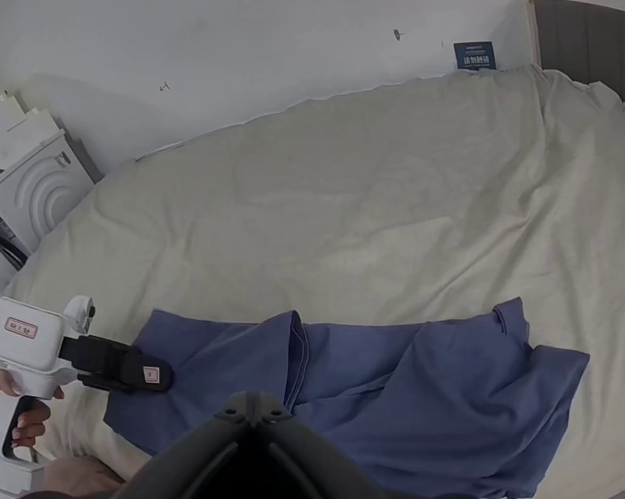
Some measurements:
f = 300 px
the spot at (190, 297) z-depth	39.2 cm
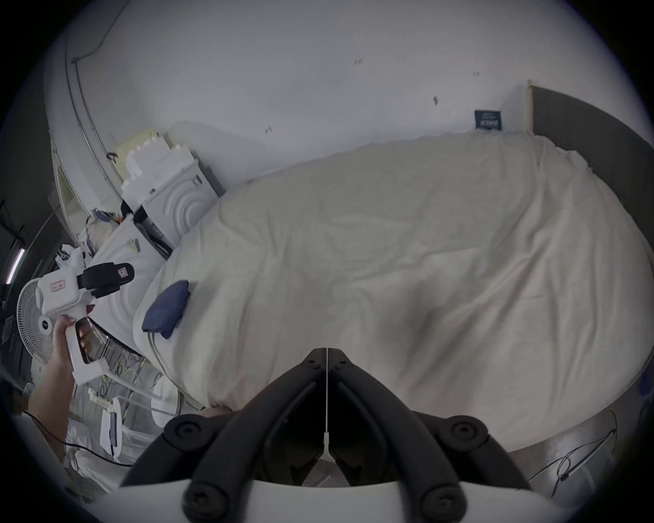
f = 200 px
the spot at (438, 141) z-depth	68.3 cm
